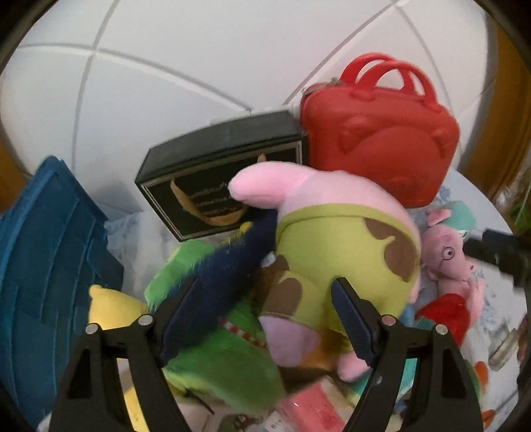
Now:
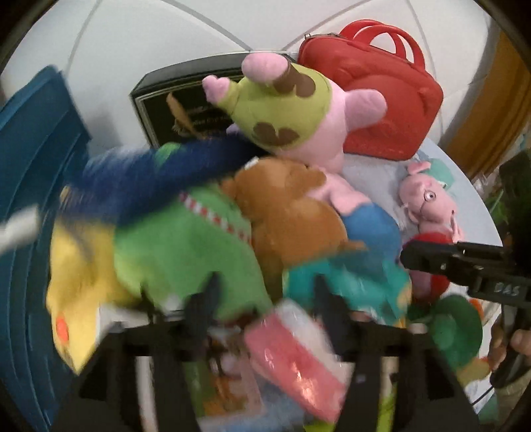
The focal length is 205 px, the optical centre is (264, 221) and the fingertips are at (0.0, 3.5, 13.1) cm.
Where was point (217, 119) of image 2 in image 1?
[226, 199]
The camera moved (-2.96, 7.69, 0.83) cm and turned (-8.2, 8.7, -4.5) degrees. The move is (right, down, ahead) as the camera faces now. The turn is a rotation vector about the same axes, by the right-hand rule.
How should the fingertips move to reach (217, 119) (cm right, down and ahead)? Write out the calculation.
Same point in image 1: (226, 199)
Lens distortion: too large to triangulate
Depth ≈ 29.4 cm
Right of the camera ≈ -7.5 cm
Down from the camera ≈ -16.2 cm
Offset = (right, down, depth) - fingertips = (-7.5, -16.2, 29.4) - (0.0, 3.5, 13.1) = (-7.5, -19.7, 16.3) cm
Between the fingers? no
